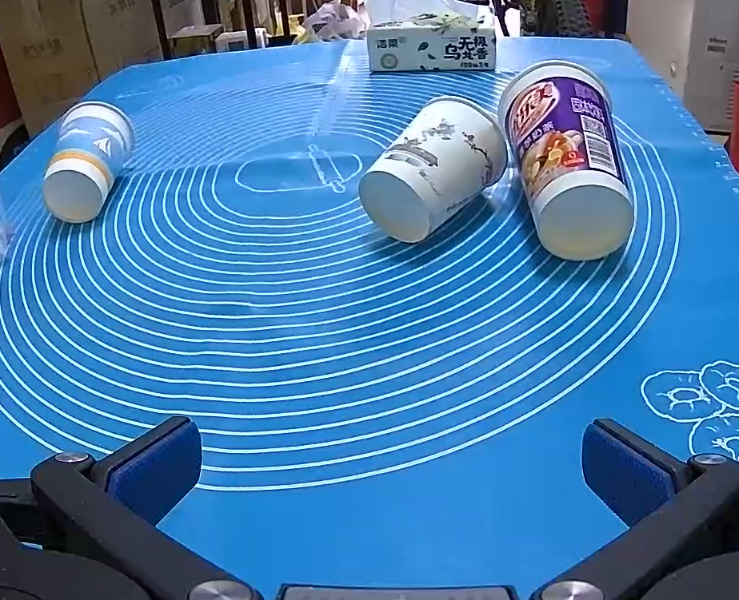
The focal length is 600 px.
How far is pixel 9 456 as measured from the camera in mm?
244

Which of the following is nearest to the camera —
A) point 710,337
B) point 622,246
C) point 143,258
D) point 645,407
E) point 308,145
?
point 645,407

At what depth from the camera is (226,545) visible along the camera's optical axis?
8.13 inches

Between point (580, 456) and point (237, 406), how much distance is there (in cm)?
14.7

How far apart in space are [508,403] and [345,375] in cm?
7.3

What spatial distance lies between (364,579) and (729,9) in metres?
1.45

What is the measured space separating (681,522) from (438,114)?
0.974ft

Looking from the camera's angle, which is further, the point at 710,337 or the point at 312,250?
the point at 312,250

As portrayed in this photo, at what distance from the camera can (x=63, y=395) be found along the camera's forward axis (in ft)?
0.89

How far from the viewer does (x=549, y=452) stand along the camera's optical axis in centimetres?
22.2

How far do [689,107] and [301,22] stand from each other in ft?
3.56

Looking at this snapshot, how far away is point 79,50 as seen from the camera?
84.0cm

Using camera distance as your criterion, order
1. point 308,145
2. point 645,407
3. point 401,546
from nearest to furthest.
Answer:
1. point 401,546
2. point 645,407
3. point 308,145

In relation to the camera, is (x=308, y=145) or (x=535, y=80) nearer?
(x=535, y=80)

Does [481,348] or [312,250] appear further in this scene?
[312,250]

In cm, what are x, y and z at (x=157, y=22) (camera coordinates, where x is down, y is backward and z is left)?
(-45.1, -86.4, 35.5)

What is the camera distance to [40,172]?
482 mm

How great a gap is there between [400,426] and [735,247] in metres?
0.23

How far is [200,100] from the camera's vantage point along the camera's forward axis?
1.840ft

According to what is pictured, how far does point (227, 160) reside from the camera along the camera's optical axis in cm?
44.5

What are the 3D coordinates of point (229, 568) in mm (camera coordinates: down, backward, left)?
(98, -199, 52)

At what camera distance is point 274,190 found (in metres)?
0.40

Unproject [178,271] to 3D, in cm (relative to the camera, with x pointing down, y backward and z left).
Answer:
(-1.7, -34.1, 11.3)
